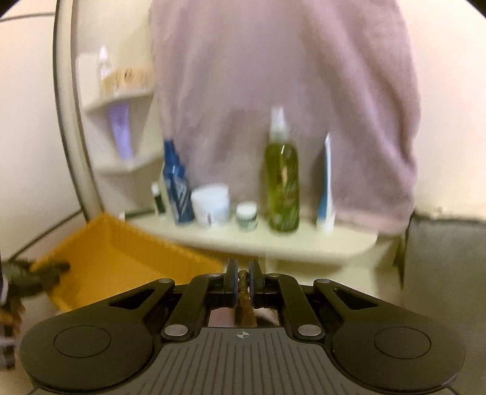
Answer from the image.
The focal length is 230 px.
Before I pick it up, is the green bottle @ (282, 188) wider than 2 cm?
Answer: Yes
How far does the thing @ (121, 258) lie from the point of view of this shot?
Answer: 40.9 cm
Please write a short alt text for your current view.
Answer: Black gripper in front of a white shelf with bottles and jars.
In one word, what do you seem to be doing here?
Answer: Reaching
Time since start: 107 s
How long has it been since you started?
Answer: 107 seconds
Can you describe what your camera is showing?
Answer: A black two-fingered gripper points toward a white shelf holding bottles and small containers, with a greyish-purple cloth hanging behind it and a yellow-orange container to the left.
